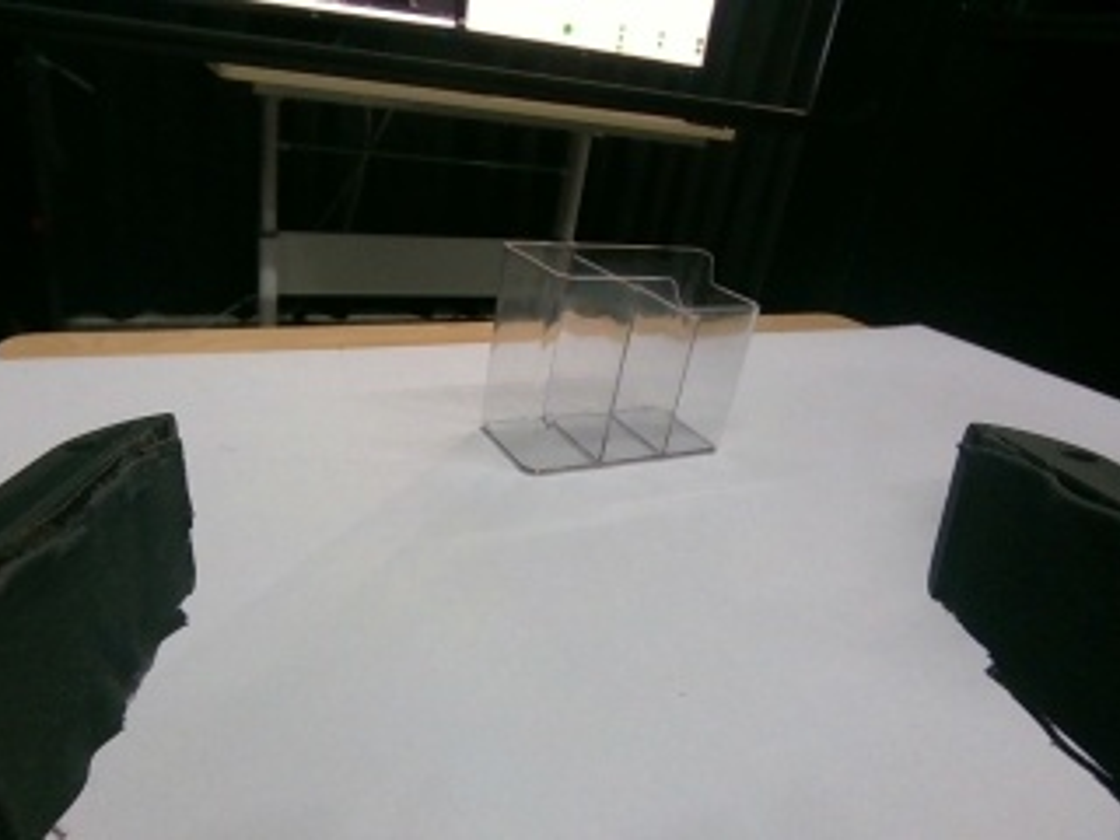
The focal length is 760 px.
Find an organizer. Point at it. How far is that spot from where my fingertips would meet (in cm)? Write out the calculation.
Where the fingertips would meet: at (554, 471), depth ≈ 11.4 cm
Organizer: at (621, 323), depth ≈ 36.2 cm
Ahead = object depth - fingertip depth = 36.2 - 11.4 = 24.8 cm
Right of the fingertips ≈ 5.3 cm
Down from the fingertips ≈ -5.4 cm
Straight-line distance = sqrt(ahead^2 + right^2 + down^2) = sqrt(24.8^2 + 5.3^2 + (-5.4)^2) = 25.9 cm
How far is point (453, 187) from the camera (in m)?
2.19
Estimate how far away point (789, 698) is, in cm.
26.1
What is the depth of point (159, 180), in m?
2.00
